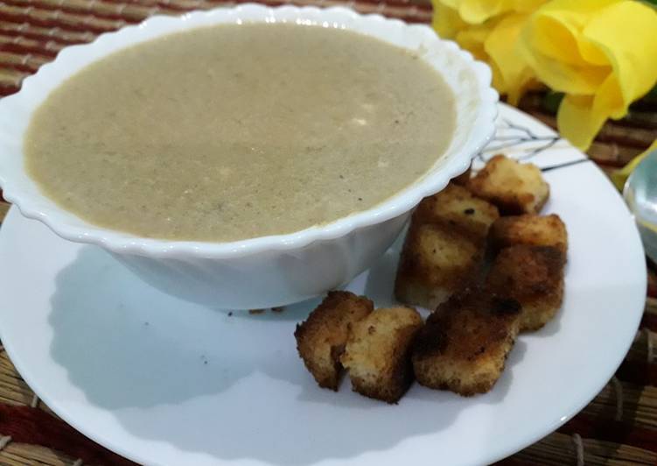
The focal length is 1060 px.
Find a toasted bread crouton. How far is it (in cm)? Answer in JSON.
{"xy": [466, 342], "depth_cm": 23.8}
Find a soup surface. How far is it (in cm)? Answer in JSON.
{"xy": [237, 132], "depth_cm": 26.1}
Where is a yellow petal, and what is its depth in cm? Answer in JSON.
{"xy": [559, 53], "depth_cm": 31.7}
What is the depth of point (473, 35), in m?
0.35
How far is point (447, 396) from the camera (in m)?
0.23
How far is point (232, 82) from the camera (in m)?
0.28
